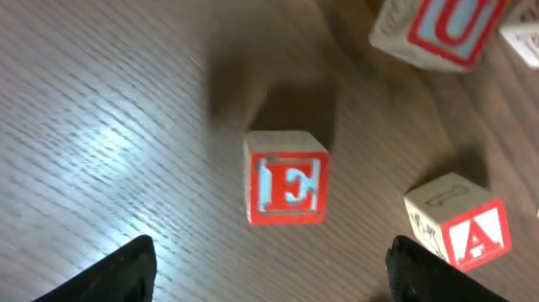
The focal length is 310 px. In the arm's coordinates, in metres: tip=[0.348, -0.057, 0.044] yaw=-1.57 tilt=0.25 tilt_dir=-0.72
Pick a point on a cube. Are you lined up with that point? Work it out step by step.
Cube: at (464, 230)
Where the gripper would land: (256, 216)
Gap right in the image ≈ 0.090 m
Gap up in the image ≈ -0.013 m
Image right, in the arm's axes = (cos(yaw), sin(yaw)) = (cos(-1.57), sin(-1.57)) = (0.001, -1.000)
Image up, in the arm's axes = (-sin(yaw), cos(yaw)) = (1.000, 0.001)
Move = gap right × image right + gap up × image up = 0.090 × (0.001, -1.000) + (-0.013) × (1.000, 0.001) = (-0.013, -0.090) m
Goal = tip + move = (0.348, -0.057) + (-0.013, -0.090) = (0.335, -0.147) m
Distance to move = √((-0.013)² + (-0.090)²) = 0.091 m
Lined up (within 0.02 m)? 0.091 ≥ 0.02, so no
